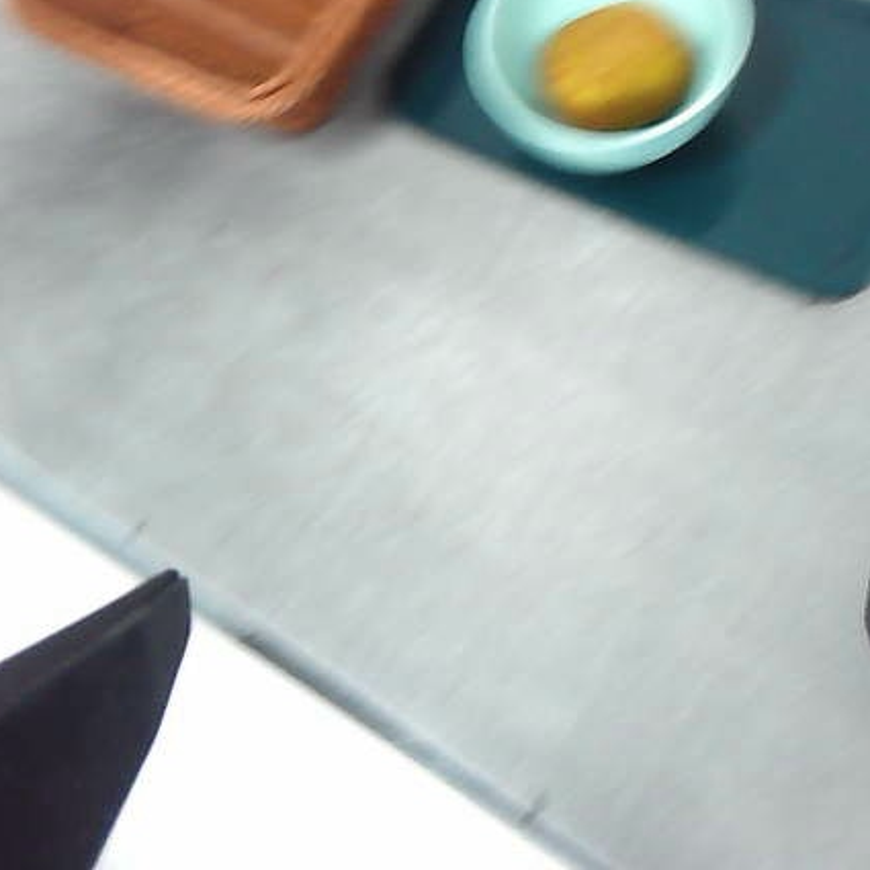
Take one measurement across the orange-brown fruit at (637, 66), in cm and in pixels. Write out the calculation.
Actual size ≈ 7.2 cm
Edges: (537, 66), (692, 66)
Apparent size = 692 − 537 = 155 px
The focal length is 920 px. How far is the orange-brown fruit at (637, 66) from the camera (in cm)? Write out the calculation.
Depth = focal length × actual size ÷ apparent size = 920 × 7.2 ÷ 155 = 42.7 cm
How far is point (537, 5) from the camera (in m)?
0.44
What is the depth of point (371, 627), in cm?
39.5
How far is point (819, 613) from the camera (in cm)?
36.9
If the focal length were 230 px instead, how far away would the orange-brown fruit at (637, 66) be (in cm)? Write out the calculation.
Depth = focal length × actual size ÷ apparent size = 230 × 7.2 ÷ 155 = 10.7 cm
